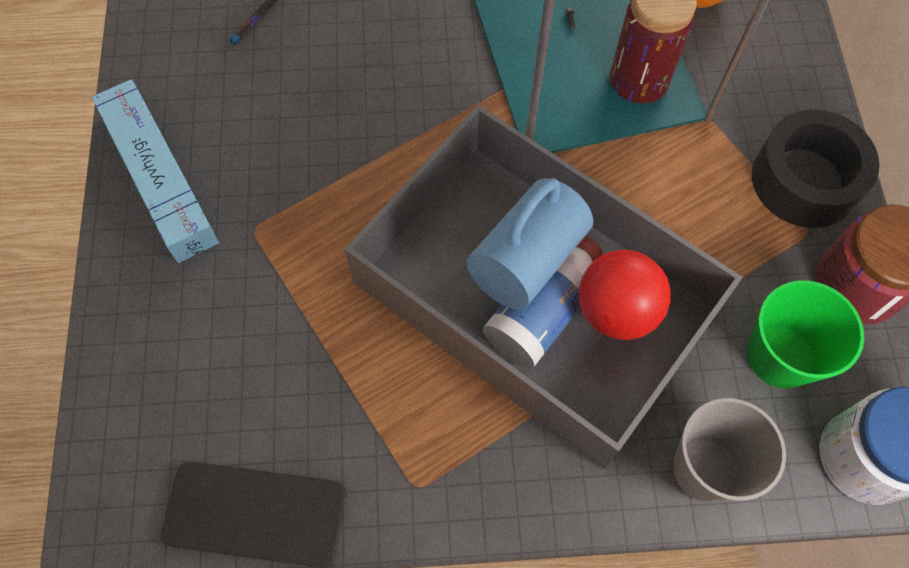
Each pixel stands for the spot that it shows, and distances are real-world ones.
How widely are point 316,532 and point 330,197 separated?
0.337 metres

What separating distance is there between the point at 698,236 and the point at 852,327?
176mm

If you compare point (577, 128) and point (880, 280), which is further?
point (577, 128)

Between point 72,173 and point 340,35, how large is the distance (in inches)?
48.78

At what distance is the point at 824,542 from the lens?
1344 millimetres

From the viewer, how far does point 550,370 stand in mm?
820

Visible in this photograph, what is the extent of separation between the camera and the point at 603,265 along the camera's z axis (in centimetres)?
75.6

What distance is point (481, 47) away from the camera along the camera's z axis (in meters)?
0.975

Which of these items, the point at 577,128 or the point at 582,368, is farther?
the point at 577,128

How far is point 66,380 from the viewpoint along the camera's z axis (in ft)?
2.690

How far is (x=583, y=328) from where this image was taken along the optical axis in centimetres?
83.7

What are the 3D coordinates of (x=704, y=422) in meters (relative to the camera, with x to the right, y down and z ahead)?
(0.218, 0.120, 0.756)

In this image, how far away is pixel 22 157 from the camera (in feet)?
6.530

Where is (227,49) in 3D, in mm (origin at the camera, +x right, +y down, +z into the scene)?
(-254, -263, 973)

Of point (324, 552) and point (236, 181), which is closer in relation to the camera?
point (324, 552)

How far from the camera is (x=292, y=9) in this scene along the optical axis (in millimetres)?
995

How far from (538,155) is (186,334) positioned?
1.254ft

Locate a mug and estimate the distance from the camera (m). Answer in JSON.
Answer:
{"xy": [530, 243], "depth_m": 0.742}
